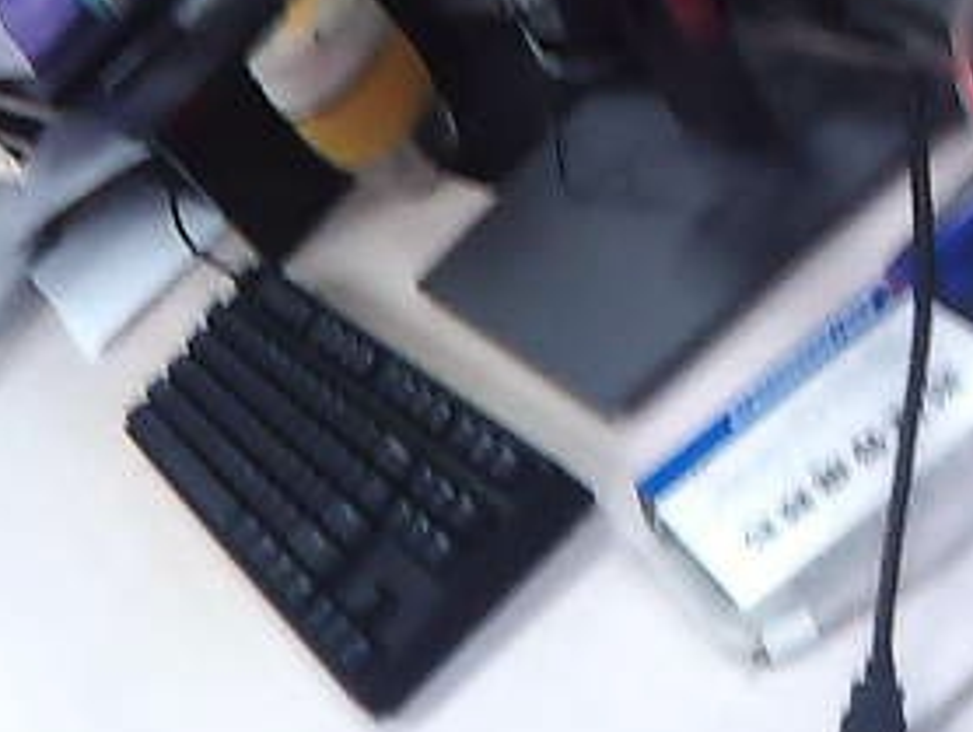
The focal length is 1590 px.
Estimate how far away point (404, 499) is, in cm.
72.8
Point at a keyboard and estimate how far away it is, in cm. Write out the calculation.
Position in the image: (386, 513)
Opposite edges: (245, 568), (433, 380)
Size in the image = √((433 − 245)² + (568 − 380)²) = 266 px
Actual size ≈ 13.3 cm
Depth = focal length × actual size / size in the image = 1590 × 13.3 / 266 = 79.5 cm
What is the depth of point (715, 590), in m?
0.607
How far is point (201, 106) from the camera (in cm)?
97.3
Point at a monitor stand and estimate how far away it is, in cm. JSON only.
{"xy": [635, 232], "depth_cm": 79.5}
